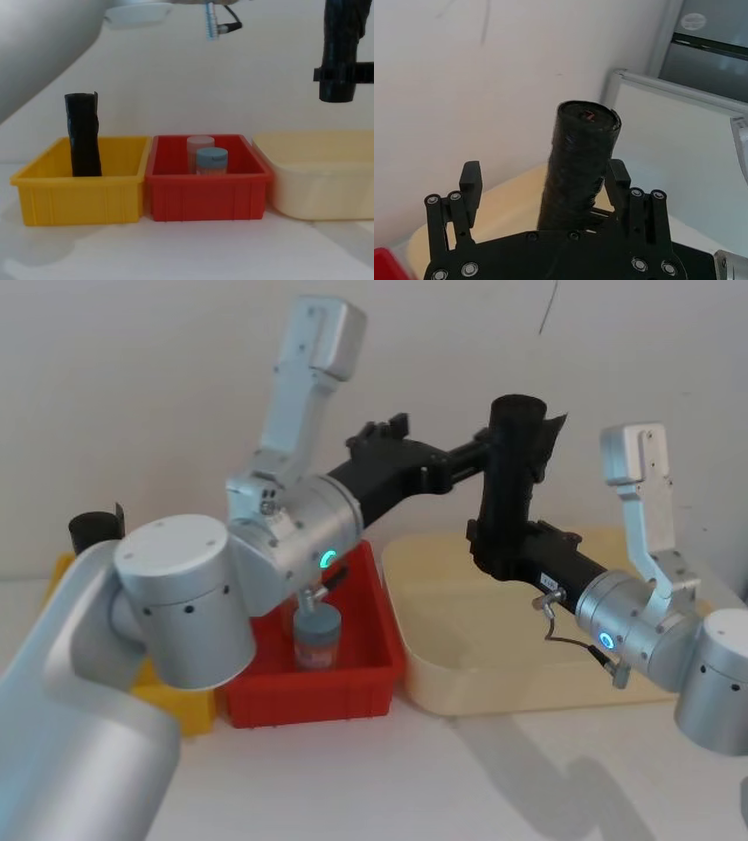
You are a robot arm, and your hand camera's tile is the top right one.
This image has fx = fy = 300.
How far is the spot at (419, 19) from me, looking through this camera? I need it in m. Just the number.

0.346

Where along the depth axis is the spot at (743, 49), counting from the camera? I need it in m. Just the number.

0.884

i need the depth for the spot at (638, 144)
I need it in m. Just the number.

0.793

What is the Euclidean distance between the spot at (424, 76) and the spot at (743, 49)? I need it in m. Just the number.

0.885

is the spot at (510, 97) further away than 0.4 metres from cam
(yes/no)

Yes.

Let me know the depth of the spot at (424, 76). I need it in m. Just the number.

0.382

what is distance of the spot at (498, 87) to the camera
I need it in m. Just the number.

0.498

